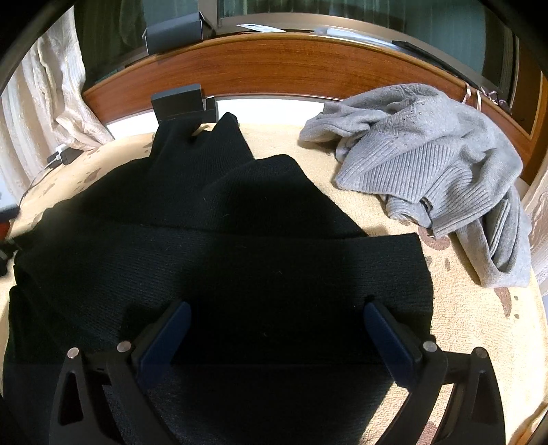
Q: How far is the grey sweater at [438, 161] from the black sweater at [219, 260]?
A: 197 millimeters
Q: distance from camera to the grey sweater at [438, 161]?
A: 137 millimeters
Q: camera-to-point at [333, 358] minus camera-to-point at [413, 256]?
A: -23 millimeters
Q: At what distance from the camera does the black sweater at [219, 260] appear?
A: 121 millimeters
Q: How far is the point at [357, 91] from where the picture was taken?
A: 251 millimeters
